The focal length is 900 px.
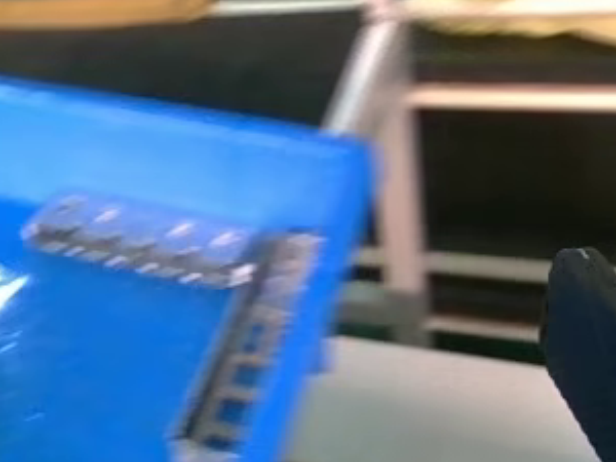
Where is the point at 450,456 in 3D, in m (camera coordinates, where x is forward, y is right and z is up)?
(0.619, 0.094, -0.153)

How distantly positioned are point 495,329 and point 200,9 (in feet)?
2.34

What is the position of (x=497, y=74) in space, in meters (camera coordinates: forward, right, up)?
(1.019, 0.206, 0.173)

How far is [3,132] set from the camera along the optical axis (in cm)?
46.3

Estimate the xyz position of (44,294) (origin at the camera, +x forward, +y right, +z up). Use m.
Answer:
(0.431, -0.131, -0.031)

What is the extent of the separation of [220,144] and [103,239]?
0.08 m

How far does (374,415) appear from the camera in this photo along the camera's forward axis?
64.9cm

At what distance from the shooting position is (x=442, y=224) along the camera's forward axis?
1331 millimetres

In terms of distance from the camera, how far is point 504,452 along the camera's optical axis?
24.39 inches

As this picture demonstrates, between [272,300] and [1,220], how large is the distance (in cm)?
16.4

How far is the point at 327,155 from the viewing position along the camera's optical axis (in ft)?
1.35

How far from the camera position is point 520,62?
1022 mm

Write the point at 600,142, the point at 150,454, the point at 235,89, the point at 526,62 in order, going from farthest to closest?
the point at 600,142, the point at 526,62, the point at 235,89, the point at 150,454

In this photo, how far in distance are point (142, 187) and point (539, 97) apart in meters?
0.65

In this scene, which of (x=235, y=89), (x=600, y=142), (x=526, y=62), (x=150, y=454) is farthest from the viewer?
(x=600, y=142)

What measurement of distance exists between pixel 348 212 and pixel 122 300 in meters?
0.13

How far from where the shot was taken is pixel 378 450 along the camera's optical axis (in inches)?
24.53

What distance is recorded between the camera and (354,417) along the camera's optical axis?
2.122 feet

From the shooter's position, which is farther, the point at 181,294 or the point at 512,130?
the point at 512,130

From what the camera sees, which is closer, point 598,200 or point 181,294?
point 181,294

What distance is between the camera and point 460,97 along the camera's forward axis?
3.402 ft

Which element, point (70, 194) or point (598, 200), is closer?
point (70, 194)

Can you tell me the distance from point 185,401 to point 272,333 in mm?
49
